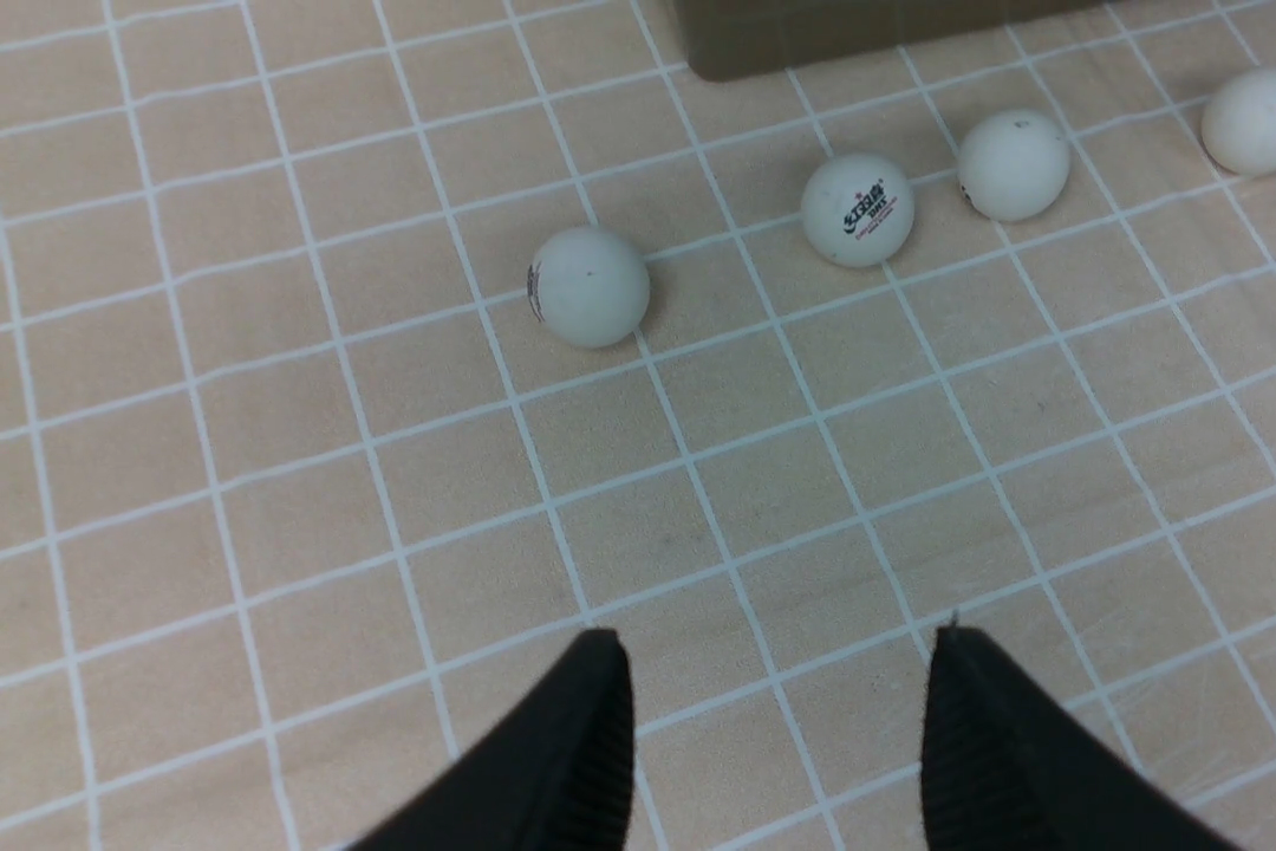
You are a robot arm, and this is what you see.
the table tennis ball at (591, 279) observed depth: 33.8 cm
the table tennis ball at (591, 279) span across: 3.9 cm
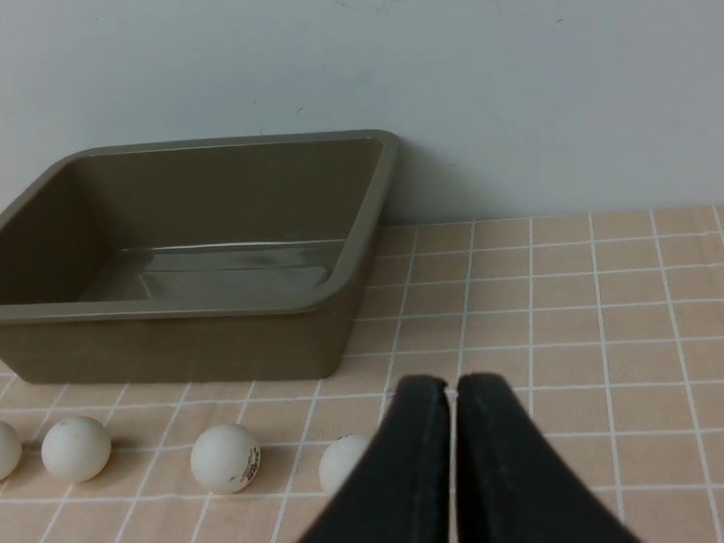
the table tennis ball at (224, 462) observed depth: 50.1 cm
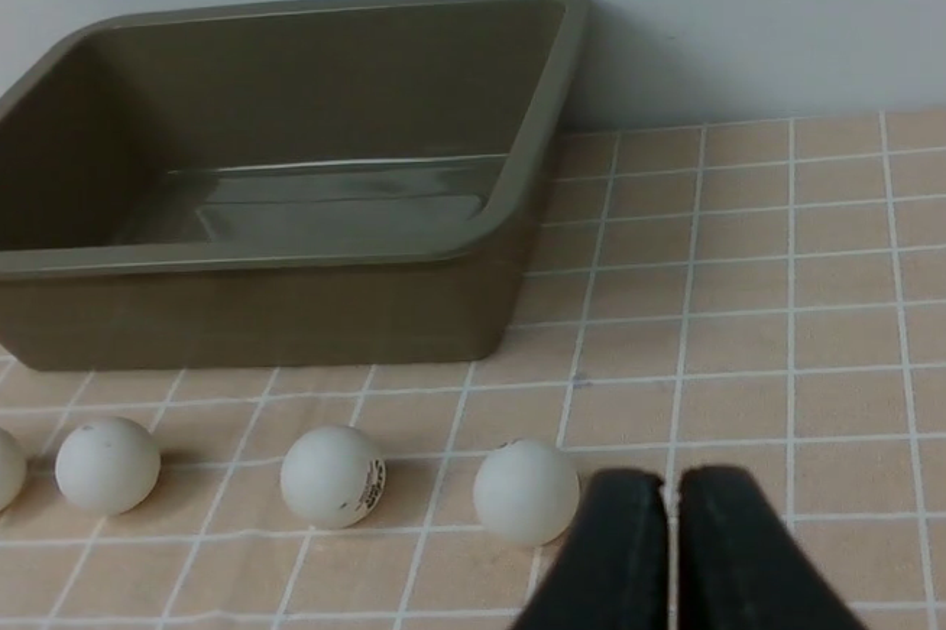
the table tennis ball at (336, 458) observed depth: 50.5 cm
